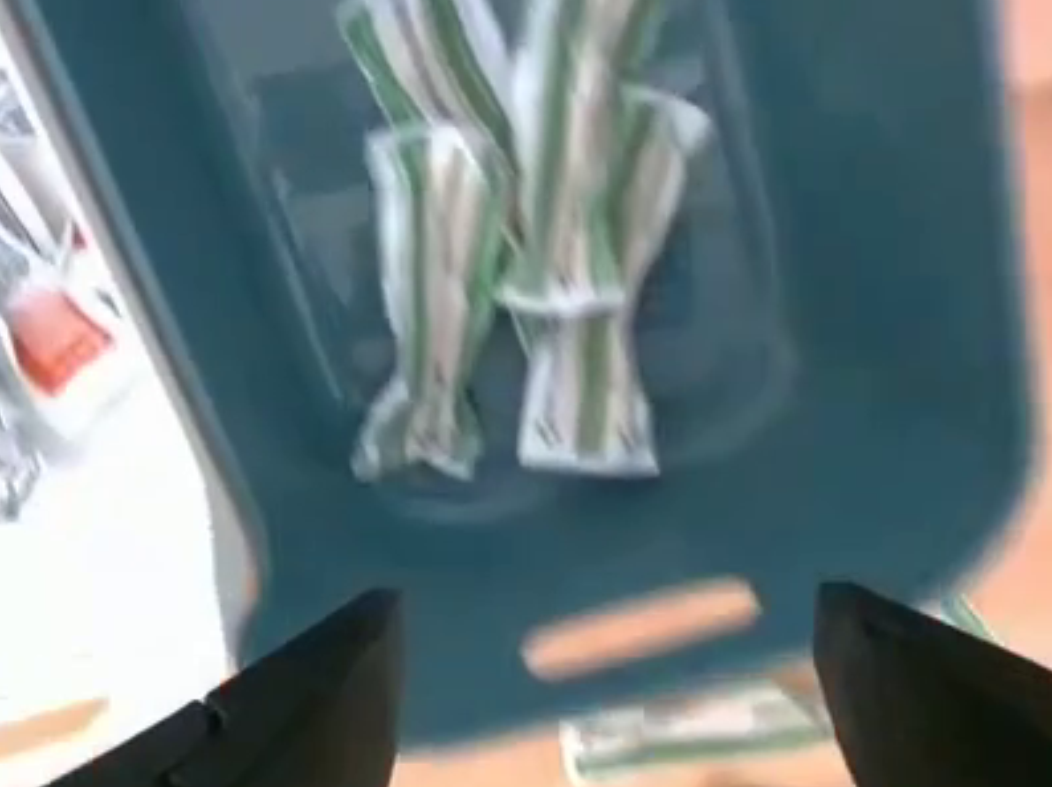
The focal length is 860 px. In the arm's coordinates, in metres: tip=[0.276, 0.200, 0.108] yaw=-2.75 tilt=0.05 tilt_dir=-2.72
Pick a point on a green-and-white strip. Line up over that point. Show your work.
Green-and-white strip: pixel (584, 433)
Going straight down, the gripper lands at: (547, 404)
Offset right in the image ≈ 0.009 m
Offset up in the image ≈ -0.007 m
Image right, in the arm's axes = (cos(yaw), sin(yaw)) = (cos(-2.75), sin(-2.75)) = (-0.924, -0.382)
Image up, in the arm's axes = (-sin(yaw), cos(yaw)) = (0.382, -0.924)
Move = offset right × image right + offset up × image up = 0.009 × (-0.924, -0.382) + (-0.007) × (0.382, -0.924) = (-0.011, 0.003) m
New position = tip + move = (0.276, 0.200) + (-0.011, 0.003) = (0.265, 0.203) m
Distance to move = √((-0.011)² + 0.003²) = 0.011 m
Already lined up (within 0.02 m)? 0.011 < 0.02, so yes
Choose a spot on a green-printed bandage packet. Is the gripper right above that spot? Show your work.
Green-printed bandage packet: pixel (438, 165)
Going straight down, the gripper lands at: (547, 404)
Offset right in the image ≈ -0.023 m
Offset up in the image ≈ 0.054 m
Image right, in the arm's axes = (cos(yaw), sin(yaw)) = (cos(-2.75), sin(-2.75)) = (-0.924, -0.382)
Image up, in the arm's axes = (-sin(yaw), cos(yaw)) = (0.382, -0.924)
Move = offset right × image right + offset up × image up = -0.023 × (-0.924, -0.382) + 0.054 × (0.382, -0.924) = (0.042, -0.041) m
New position = tip + move = (0.276, 0.200) + (0.042, -0.041) = (0.318, 0.159) m
Distance to move = √(0.042² + (-0.041)²) = 0.059 m
Lined up (within 0.02 m)? 0.059 ≥ 0.02, so no
